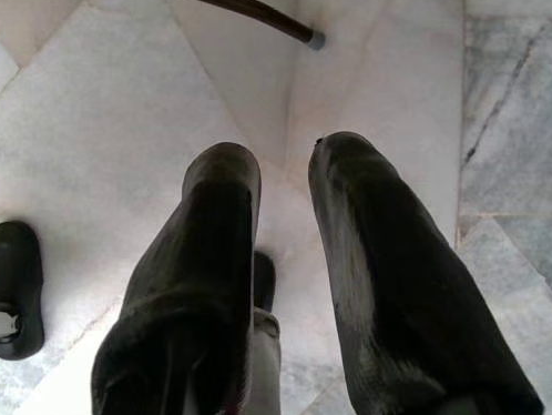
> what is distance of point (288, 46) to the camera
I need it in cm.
Roughly 64.6 centimetres from the viewpoint.
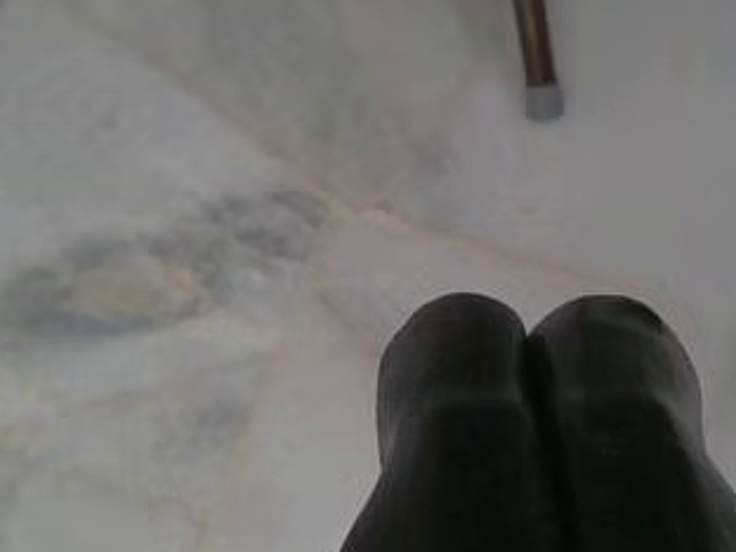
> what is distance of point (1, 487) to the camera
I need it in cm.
Roughly 72.0 centimetres from the viewpoint.
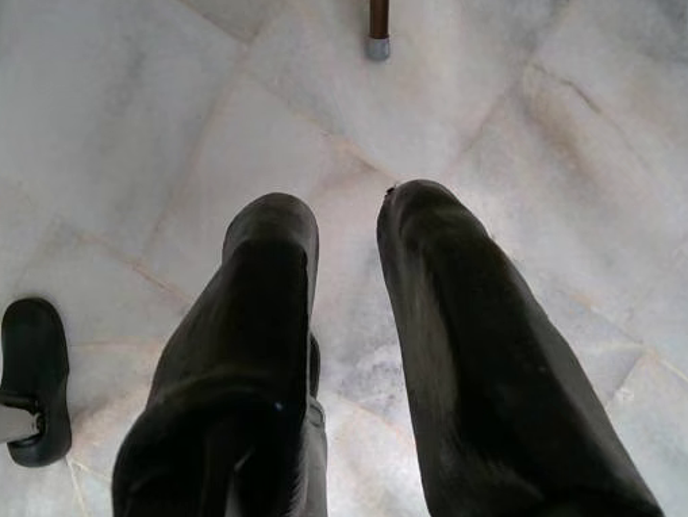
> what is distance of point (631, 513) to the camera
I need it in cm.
Roughly 7.2 centimetres from the viewpoint.
